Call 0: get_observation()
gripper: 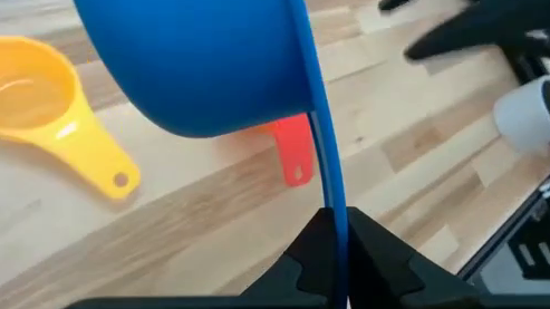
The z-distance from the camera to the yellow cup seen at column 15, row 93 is 280 millimeters.
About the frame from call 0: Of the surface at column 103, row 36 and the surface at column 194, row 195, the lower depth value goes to the surface at column 103, row 36.
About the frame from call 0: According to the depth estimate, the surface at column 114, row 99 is 319 millimeters from the camera.
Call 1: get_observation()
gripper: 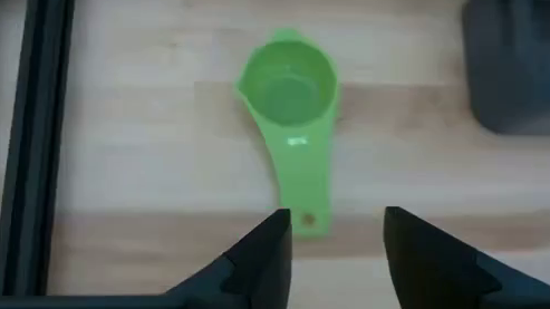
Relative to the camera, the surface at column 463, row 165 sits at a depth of 267 millimeters.
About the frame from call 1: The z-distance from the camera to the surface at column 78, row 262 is 238 millimeters.
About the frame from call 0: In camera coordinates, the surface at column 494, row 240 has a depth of 466 millimeters.
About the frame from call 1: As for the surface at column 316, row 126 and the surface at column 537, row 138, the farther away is the surface at column 537, row 138.
